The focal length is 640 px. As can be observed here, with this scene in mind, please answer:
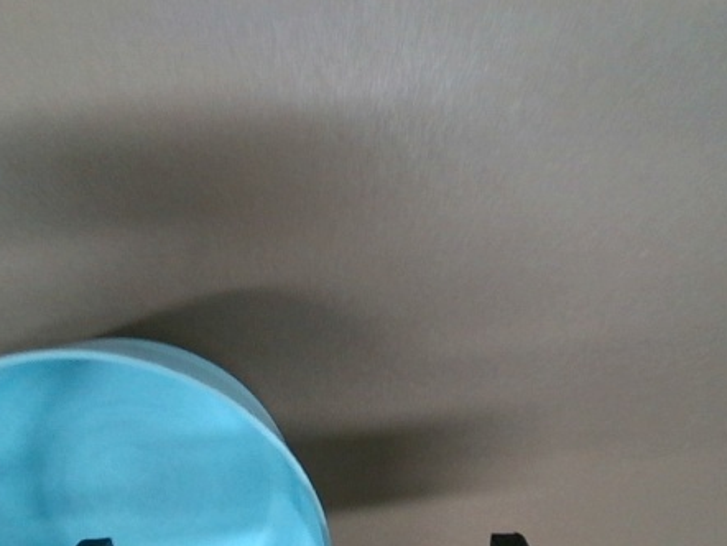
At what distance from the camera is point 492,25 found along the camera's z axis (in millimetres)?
178

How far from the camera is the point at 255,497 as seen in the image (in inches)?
7.71

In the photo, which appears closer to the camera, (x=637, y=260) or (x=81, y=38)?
(x=81, y=38)

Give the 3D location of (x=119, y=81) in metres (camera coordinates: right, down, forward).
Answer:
(-0.066, -0.051, 0.172)

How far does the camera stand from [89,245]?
17.9cm

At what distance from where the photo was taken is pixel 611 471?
0.210 meters

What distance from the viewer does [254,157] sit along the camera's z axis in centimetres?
17.9

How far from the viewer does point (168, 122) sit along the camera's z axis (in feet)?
0.575

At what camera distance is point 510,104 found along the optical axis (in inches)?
7.20

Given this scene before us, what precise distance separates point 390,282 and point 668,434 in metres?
0.108

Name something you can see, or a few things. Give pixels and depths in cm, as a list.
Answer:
- blue bowl (30,513): 19.0 cm

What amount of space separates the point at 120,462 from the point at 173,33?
0.125 m

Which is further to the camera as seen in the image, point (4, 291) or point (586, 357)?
point (586, 357)

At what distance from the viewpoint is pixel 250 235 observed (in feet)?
0.601

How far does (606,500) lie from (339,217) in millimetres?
132

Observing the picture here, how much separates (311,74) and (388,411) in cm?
10.2

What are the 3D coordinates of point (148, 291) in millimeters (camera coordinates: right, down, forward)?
(-63, 6, 184)
